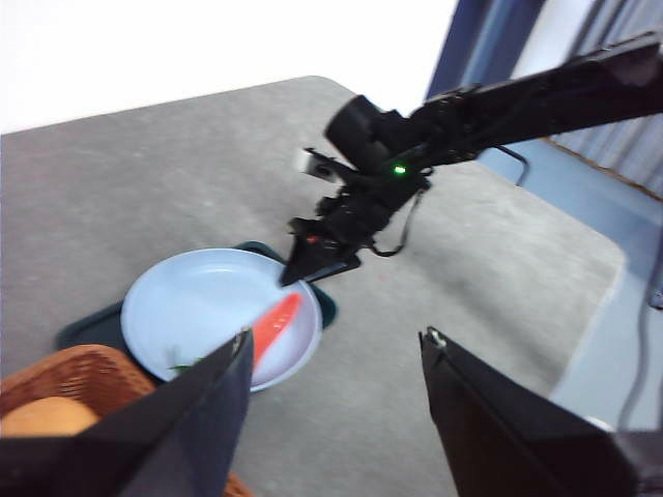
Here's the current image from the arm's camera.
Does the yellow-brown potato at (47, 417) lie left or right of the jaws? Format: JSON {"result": "left"}
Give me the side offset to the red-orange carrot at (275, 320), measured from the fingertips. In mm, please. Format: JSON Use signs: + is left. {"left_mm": 74}
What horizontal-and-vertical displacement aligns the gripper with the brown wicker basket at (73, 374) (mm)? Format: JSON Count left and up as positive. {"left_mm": 224, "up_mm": -167}
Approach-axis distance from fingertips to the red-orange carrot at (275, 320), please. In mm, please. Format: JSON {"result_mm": 365}
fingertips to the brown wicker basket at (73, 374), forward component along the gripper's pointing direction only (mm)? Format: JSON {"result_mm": 221}
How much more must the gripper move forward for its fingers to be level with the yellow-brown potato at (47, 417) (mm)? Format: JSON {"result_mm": 163}
